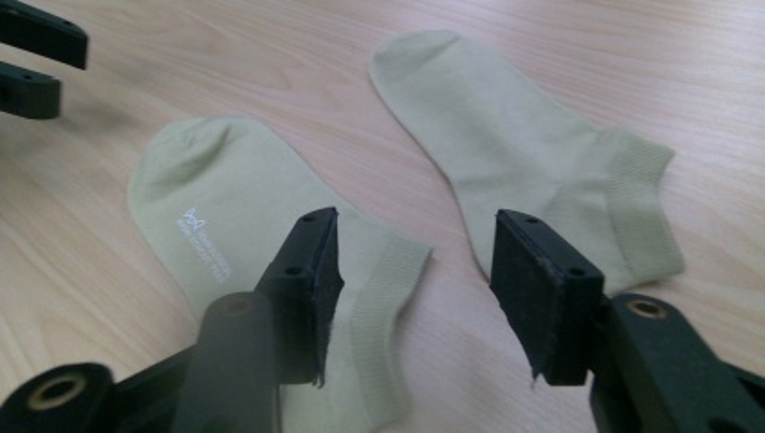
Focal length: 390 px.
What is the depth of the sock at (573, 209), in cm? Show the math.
True size ≈ 15.1 cm
Edge pixels: (388, 106), (680, 268)
Size in the image = sqrt((680 - 388)^2 + (268 - 106)^2) = 334 px
Depth = focal length * true size / size in the image = 390 * 15.1 / 334 = 17.6 cm
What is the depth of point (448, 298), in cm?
15.1
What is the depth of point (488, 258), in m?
0.155
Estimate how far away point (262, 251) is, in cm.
17.1
